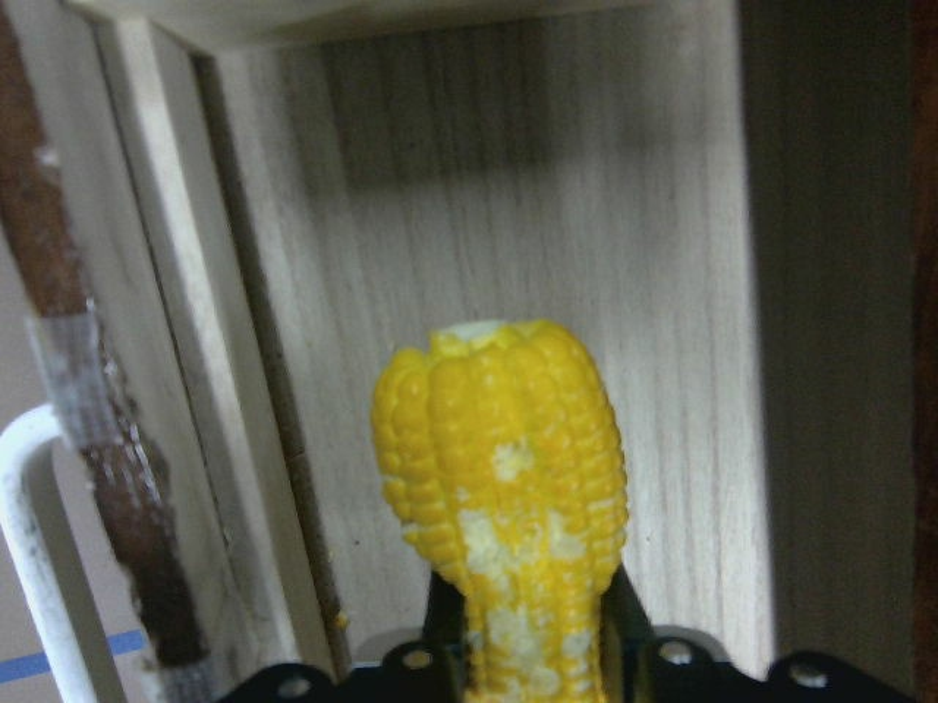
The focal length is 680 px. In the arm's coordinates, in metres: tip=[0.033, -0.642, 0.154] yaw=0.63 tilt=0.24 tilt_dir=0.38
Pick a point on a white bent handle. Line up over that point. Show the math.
White bent handle: at (34, 520)
Going straight down, the gripper lands at: (525, 597)
Offset right in the picture ≈ -0.104 m
Offset up in the picture ≈ 0.027 m
Picture right, in the arm's axes = (cos(yaw), sin(yaw)) = (cos(0.63), sin(0.63)) = (0.808, 0.589)
Picture up, in the arm's axes = (-sin(yaw), cos(yaw)) = (-0.589, 0.808)
Move = offset right * picture right + offset up * picture up = -0.104 * (0.808, 0.589) + 0.027 * (-0.589, 0.808) = (-0.100, -0.039) m
Goal = tip + move = (0.033, -0.642) + (-0.100, -0.039) = (-0.067, -0.681) m
Distance to move = sqrt((-0.100)^2 + (-0.039)^2) = 0.107 m
Lined up already (within 0.02 m)? 0.107 >= 0.02, so no
